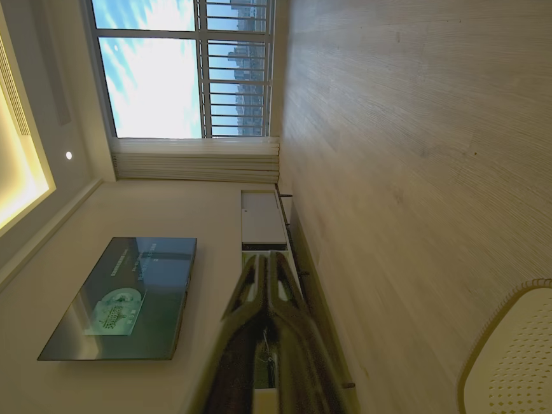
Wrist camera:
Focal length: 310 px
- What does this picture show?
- It shows a mostly empty room turned on its side, with a wooden floor, a TV on a pale wall, a low white cabinet, a curtain and a window, and a dark gripper in the foreground.
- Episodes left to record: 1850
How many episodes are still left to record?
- 1850 episodes
- Which is at less depth: the wall-mounted television at pixel (125, 297) or the point at pixel (551, 358)?
- Looks like the point at pixel (551, 358).
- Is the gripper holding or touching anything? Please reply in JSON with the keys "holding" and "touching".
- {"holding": null, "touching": null}
- Pixel (269, 171) or the low cabinet at pixel (262, 220), which one's closer?
- It looks like the low cabinet at pixel (262, 220) is nearer.
- Calculate the distance from the point at pixel (551, 358) to the wall-mounted television at pixel (125, 297).
- 2.25m or so.
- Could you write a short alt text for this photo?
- A sideways view of a living room with a wood floor, a wall-mounted television and a large window, seen past a gripper's jaws.
